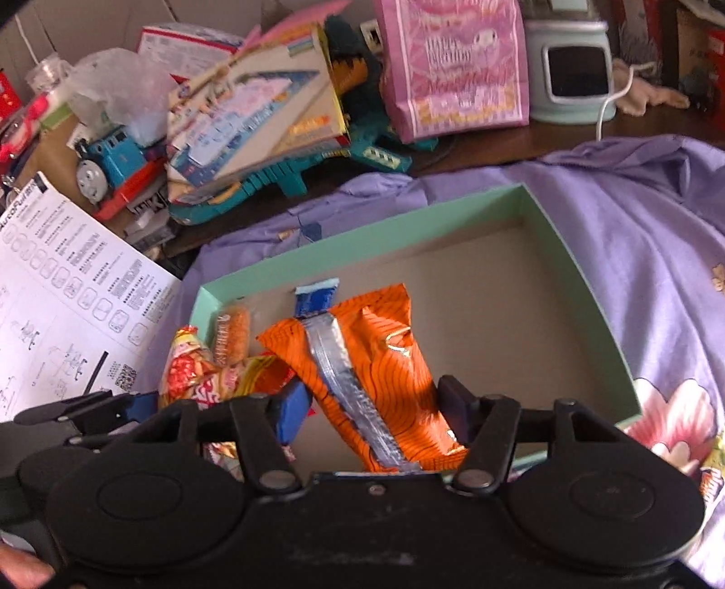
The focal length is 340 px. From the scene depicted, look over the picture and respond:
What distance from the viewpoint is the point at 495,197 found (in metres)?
0.31

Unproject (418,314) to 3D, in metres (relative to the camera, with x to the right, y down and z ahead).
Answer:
(0.041, 0.014, 0.316)

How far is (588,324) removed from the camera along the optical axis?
22.2 cm

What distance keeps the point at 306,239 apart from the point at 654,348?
41.3cm

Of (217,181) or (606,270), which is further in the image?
(217,181)

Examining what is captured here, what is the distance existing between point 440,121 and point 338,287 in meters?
0.28

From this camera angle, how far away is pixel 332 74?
1.390 ft

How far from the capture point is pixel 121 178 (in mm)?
487

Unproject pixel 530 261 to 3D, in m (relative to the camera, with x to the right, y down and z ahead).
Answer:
(0.154, -0.037, 0.308)

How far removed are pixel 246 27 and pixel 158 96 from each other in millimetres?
298

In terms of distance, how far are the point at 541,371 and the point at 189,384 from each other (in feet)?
0.84

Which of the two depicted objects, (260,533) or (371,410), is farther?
(371,410)

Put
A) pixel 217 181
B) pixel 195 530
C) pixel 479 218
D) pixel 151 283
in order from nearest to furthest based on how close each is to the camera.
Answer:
pixel 195 530, pixel 479 218, pixel 217 181, pixel 151 283

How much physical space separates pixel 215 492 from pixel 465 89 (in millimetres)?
501

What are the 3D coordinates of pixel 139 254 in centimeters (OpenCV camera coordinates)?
(-48.6, -9.2, 56.7)

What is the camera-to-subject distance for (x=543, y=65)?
35.9 centimetres

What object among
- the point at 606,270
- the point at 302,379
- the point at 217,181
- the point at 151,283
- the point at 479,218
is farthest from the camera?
the point at 151,283

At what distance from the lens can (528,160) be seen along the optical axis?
0.41 meters

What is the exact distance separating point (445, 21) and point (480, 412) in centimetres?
42.1

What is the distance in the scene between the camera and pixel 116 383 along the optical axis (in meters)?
0.44

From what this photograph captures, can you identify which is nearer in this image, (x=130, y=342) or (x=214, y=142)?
(x=214, y=142)

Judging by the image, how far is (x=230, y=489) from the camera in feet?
0.16

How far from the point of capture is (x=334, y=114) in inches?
16.32
